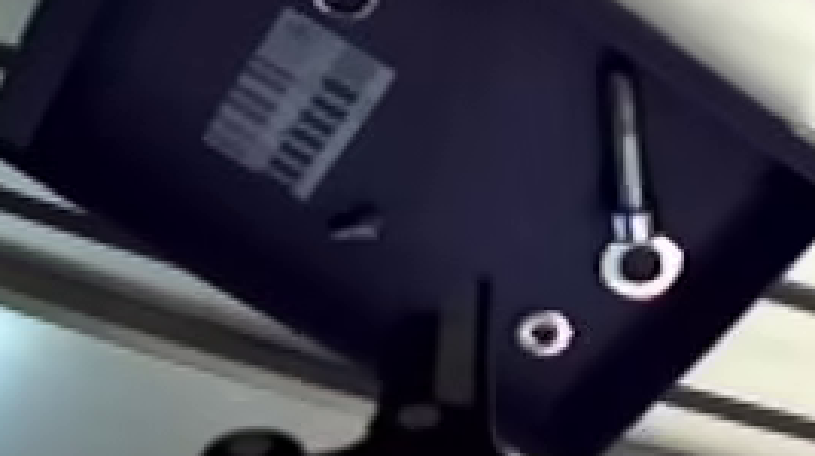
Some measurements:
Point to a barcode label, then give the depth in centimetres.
<290, 98>, 32.3 centimeters
